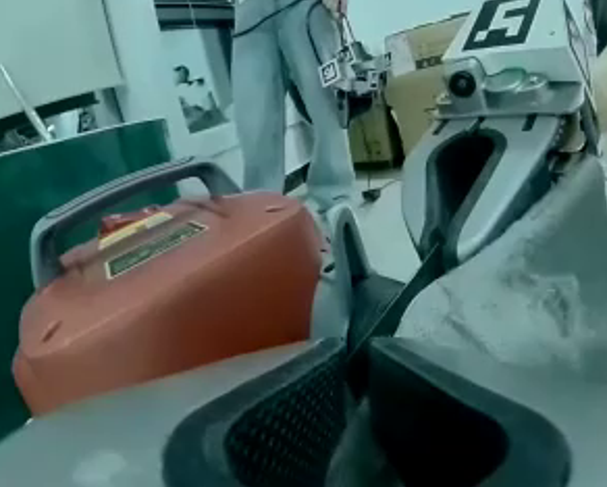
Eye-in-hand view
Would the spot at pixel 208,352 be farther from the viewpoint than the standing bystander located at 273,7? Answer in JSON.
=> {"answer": false}
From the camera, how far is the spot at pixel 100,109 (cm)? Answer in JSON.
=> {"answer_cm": 115.8}
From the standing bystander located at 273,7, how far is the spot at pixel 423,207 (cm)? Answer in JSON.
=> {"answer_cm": 95.2}
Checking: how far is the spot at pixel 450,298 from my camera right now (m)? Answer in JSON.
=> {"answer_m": 0.126}
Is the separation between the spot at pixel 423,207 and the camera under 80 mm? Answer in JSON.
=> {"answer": false}
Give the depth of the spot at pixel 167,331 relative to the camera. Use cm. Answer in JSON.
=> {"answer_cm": 12.4}
